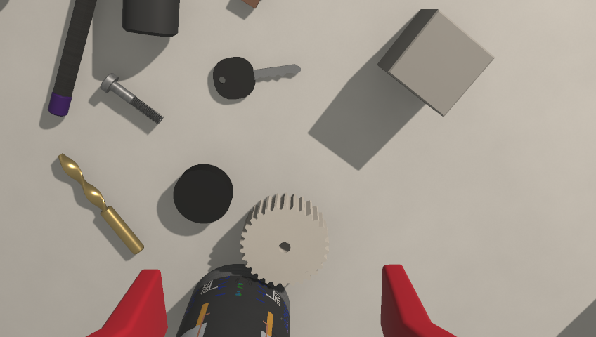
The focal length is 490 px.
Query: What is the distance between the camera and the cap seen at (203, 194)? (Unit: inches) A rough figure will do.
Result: 12 inches
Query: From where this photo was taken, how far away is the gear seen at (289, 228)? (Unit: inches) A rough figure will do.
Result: 11 inches
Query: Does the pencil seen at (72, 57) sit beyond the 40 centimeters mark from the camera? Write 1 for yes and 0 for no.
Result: 0
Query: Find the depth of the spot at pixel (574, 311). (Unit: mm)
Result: 331 millimeters
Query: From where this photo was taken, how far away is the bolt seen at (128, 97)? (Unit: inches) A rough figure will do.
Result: 11 inches
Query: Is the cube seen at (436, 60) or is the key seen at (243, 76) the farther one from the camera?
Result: The key
